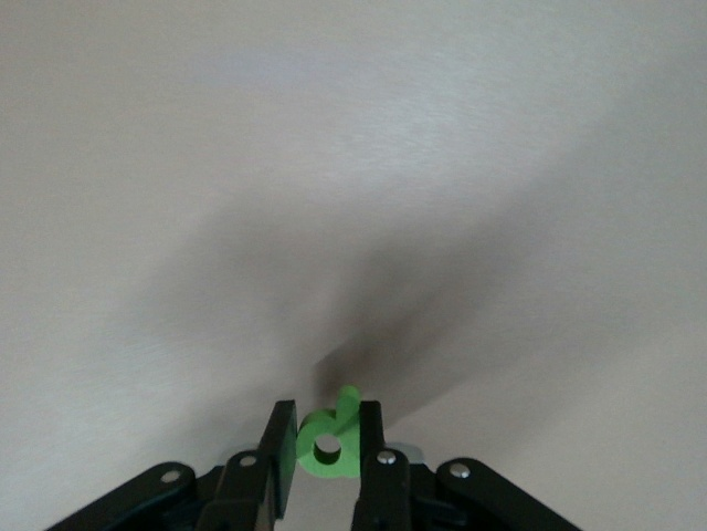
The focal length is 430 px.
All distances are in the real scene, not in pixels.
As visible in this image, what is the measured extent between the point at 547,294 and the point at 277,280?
101 millimetres

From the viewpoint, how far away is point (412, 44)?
148 mm

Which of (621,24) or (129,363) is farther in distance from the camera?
(129,363)

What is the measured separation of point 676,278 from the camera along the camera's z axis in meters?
0.156

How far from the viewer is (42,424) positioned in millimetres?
175

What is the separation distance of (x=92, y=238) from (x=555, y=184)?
175 mm

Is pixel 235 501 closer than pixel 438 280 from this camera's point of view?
Yes

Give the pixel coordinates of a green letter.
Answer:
[329, 436]

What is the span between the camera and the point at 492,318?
0.528 ft

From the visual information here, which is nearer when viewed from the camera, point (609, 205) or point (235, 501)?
point (235, 501)

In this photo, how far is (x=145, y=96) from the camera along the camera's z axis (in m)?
0.155

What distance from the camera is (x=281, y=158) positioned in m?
0.156

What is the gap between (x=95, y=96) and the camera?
0.156 metres

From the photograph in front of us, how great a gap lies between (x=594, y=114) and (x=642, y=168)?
0.026 meters

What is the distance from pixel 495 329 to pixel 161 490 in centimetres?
12.0

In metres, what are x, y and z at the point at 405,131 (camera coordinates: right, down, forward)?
(0.018, -0.049, 0.153)

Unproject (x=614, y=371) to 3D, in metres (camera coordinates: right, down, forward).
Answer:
(0.099, 0.040, 0.162)

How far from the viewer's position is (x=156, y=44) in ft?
0.499
